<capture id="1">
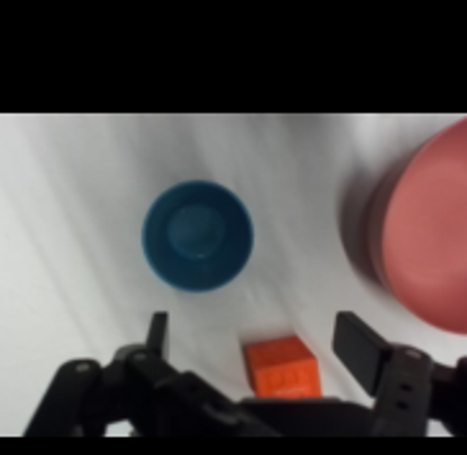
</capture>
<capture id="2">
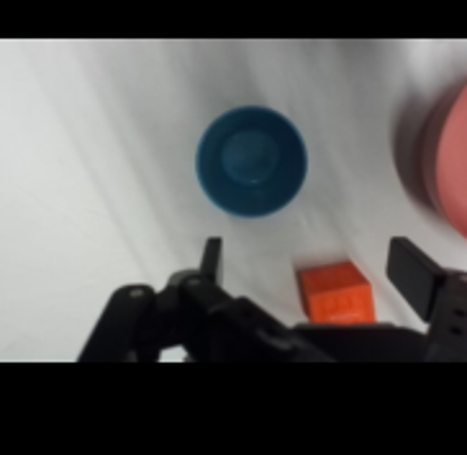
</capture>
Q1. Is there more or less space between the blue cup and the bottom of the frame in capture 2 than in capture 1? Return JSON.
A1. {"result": "more"}

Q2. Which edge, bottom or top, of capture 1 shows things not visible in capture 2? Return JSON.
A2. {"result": "top"}

